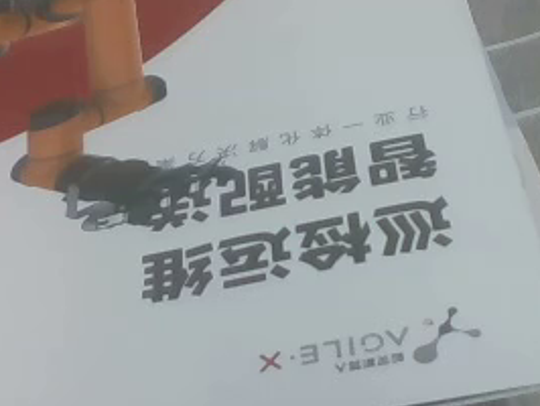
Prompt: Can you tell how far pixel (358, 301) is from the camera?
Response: 28.7 cm

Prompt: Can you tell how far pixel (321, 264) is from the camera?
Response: 30.0 cm

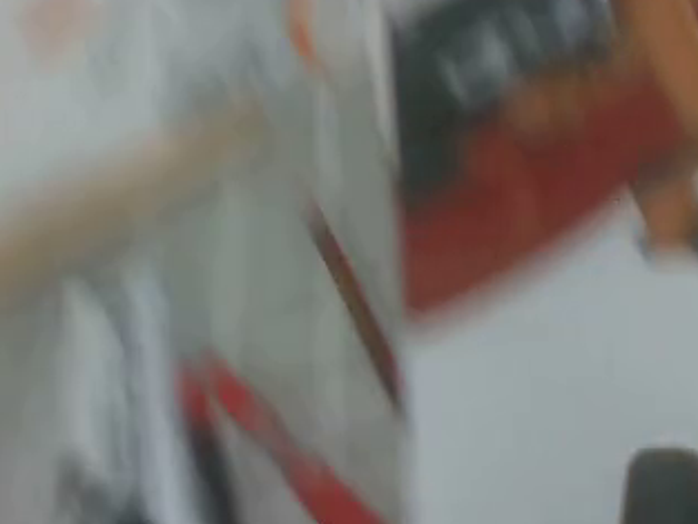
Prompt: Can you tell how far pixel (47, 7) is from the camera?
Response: 71.7 cm

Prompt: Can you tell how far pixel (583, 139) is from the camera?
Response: 42.8 cm

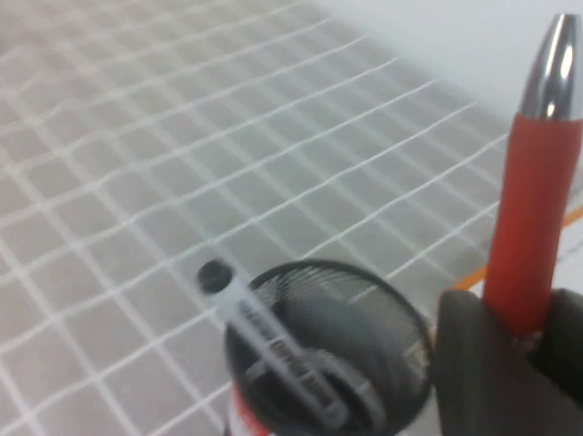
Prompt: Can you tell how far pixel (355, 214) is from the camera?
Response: 43.5 cm

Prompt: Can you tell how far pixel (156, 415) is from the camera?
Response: 32.2 cm

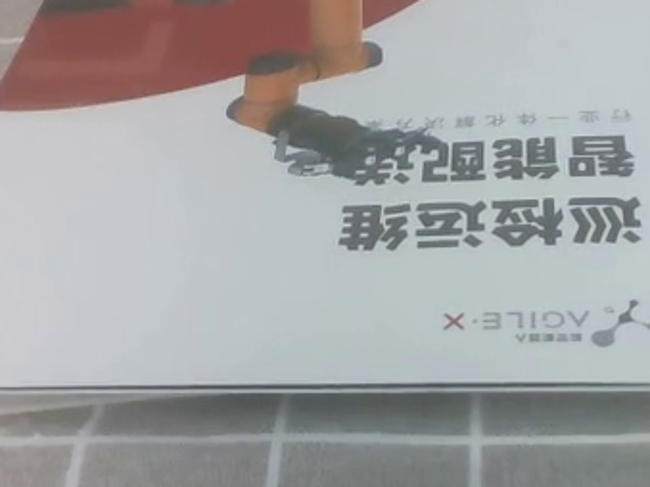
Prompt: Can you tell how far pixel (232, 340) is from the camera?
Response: 28.3 cm

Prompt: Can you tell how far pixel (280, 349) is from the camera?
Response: 27.8 cm

